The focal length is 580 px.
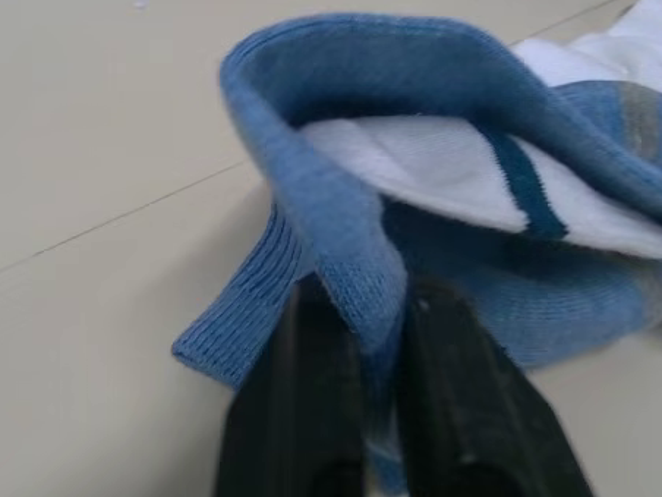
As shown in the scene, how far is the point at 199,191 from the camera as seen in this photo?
0.178 m

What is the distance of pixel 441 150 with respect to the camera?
104mm

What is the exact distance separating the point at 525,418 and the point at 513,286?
0.067 m

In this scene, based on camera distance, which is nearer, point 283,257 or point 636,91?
point 283,257

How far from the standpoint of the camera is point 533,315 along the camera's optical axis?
0.128 m

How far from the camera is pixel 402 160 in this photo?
10.2cm

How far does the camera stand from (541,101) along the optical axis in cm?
10.7

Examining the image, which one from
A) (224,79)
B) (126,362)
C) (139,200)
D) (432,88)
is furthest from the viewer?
(139,200)

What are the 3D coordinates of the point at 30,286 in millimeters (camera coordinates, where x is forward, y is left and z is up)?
(147, 78, -10)

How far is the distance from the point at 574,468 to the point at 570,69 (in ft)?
0.534

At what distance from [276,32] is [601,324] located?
97 millimetres

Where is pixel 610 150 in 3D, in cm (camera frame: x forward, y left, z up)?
(11.1, -5.4, 1.9)

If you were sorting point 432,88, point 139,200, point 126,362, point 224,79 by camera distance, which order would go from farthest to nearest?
1. point 139,200
2. point 126,362
3. point 432,88
4. point 224,79

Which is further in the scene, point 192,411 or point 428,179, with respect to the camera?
point 192,411

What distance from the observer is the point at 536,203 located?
106 mm

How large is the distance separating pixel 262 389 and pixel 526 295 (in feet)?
0.267

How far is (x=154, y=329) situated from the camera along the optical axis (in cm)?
14.1

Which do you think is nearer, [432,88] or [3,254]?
[432,88]

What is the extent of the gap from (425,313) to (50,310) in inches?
4.25

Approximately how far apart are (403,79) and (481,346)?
0.182 ft

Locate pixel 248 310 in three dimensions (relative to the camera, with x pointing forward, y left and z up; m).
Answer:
(0.119, 0.017, -0.012)

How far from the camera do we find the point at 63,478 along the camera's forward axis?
11.5 cm

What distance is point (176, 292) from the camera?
0.492ft
